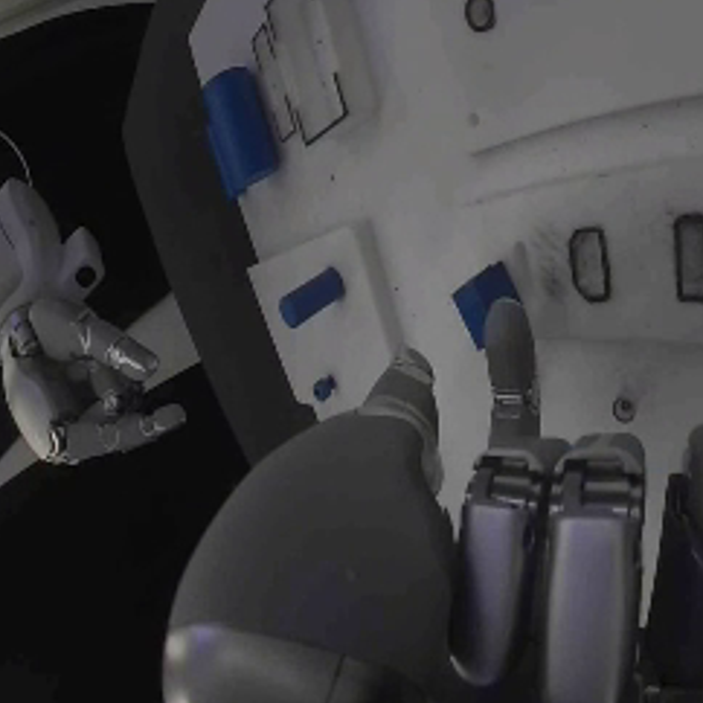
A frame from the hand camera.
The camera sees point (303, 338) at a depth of 11.7 inches.
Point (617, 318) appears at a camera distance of 4.8 inches.
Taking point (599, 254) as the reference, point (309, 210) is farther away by 5.3 inches.
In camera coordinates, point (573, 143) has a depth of 4.7 inches.
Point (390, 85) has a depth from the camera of 6.7 inches.
